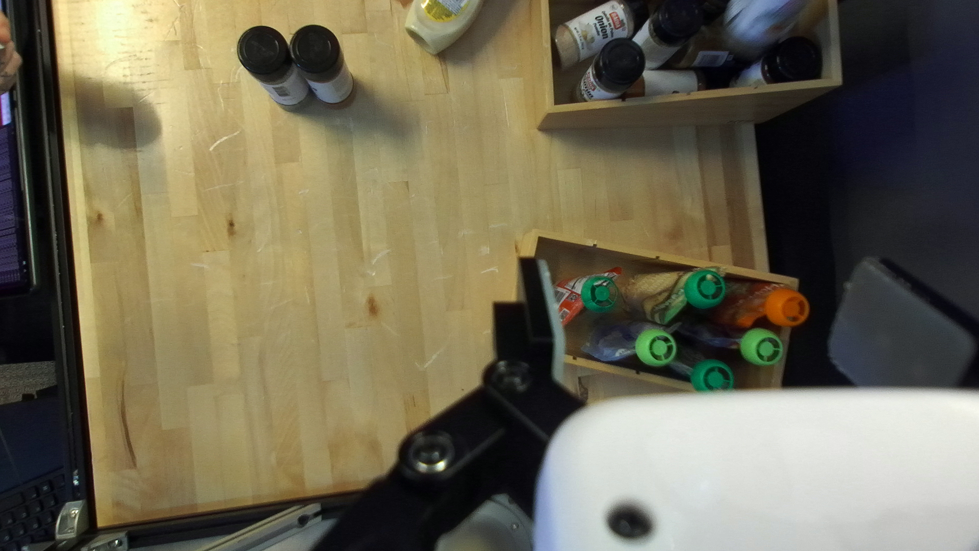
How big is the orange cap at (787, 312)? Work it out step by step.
True size ≈ 3.2 cm
Endpoints: (787, 288), (787, 326)
Size in pixels = 326 − 288 = 38 px
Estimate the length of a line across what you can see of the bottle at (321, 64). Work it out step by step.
True size ≈ 4.2 cm
Endpoints: (300, 73), (343, 57)
Size in pixels = √((343 − 300)² + (73 − 57)²) = 46 px
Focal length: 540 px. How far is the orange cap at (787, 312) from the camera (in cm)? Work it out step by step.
Distance from the camera = focal length × true size ÷ size in pixels = 540 × 3.2 ÷ 38 = 45.5 cm
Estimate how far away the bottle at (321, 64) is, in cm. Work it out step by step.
Distance from the camera = focal length × true size ÷ size in pixels = 540 × 4.2 ÷ 46 = 49.3 cm
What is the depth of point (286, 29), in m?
0.587
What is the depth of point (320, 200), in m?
0.587
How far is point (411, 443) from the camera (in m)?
0.104
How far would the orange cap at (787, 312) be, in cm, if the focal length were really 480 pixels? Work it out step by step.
Distance from the camera = focal length × true size ÷ size in pixels = 480 × 3.2 ÷ 38 = 40.4 cm
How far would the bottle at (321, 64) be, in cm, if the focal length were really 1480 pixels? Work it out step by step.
Distance from the camera = focal length × true size ÷ size in pixels = 1480 × 4.2 ÷ 46 = 135.1 cm
